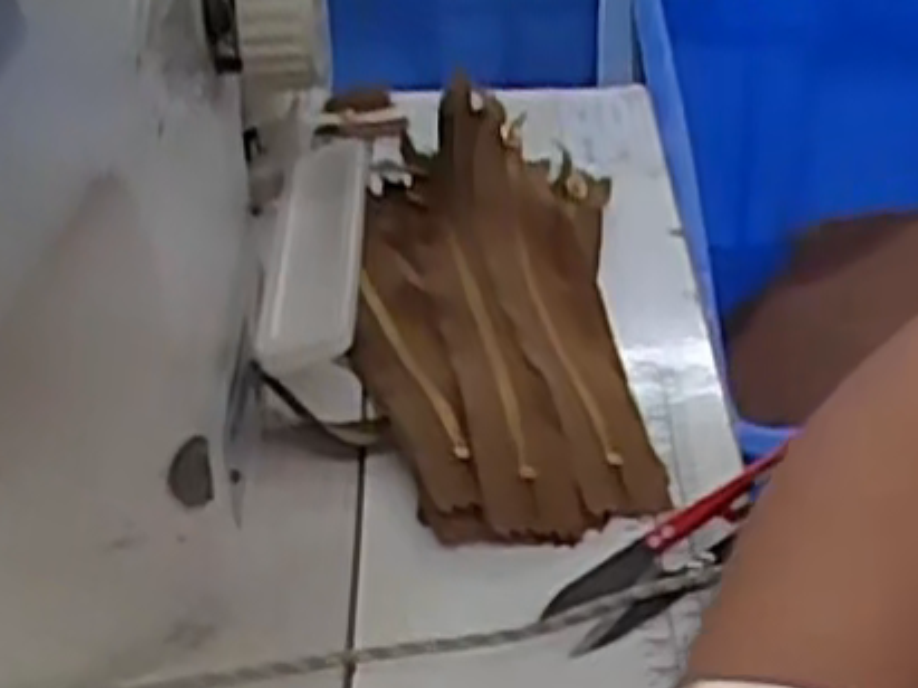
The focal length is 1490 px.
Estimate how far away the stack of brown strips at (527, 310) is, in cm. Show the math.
Edge pixels: (459, 75), (552, 545)
Real span: about 15.5 cm
Span in pixels = sqrt((552 - 459)^2 + (545 - 75)^2) = 479 px
Distance from the camera = focal length * real span / span in pixels = 1490 * 15.5 / 479 = 48.2 cm
